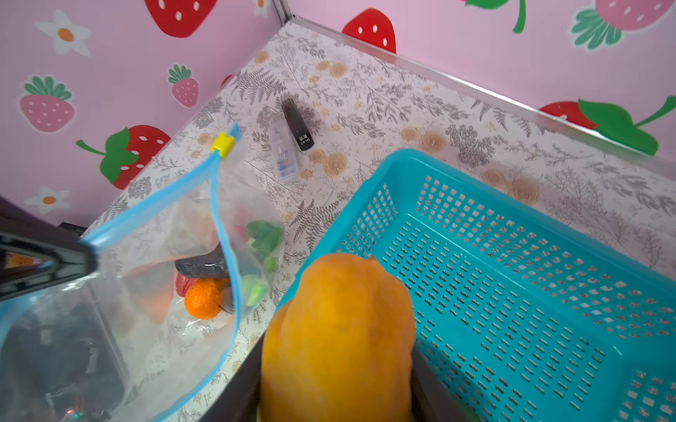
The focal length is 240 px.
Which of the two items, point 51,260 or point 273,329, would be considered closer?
point 273,329

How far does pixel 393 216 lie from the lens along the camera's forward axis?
355mm

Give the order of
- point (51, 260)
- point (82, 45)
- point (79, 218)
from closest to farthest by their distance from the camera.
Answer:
point (51, 260)
point (82, 45)
point (79, 218)

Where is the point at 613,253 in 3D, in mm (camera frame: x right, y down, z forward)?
(248, 40, 211)

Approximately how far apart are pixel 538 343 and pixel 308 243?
32.0 centimetres

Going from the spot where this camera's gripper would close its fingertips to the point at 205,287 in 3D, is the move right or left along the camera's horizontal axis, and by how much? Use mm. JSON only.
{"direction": "left", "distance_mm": 174}

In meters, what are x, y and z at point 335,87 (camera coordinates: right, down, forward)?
(0.002, -0.234, 0.502)

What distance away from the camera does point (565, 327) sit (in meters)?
0.281

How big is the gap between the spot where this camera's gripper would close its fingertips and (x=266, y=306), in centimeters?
31.3

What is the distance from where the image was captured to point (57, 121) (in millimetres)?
453

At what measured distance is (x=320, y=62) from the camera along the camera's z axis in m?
0.539

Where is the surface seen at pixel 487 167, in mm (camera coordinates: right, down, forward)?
(239, -55, 370)

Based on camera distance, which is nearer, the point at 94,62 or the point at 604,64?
the point at 604,64

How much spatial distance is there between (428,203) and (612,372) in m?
0.254

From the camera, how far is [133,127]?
0.546 metres

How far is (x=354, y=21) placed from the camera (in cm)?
53.2

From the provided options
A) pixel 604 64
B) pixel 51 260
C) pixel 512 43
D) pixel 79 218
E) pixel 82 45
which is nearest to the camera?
pixel 51 260

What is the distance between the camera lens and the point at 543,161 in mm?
355

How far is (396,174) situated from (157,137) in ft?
1.997

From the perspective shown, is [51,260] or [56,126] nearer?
[51,260]

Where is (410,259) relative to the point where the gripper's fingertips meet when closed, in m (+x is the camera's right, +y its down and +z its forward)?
(0.112, 0.024, 0.251)

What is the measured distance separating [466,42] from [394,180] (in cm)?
28.7

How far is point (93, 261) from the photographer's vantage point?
13.7 centimetres

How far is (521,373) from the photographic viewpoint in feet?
0.902

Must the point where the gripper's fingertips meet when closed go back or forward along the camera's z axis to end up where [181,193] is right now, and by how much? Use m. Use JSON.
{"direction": "forward", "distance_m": 0.053}

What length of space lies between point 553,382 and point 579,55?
386 mm

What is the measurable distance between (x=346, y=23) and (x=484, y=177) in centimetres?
44.9
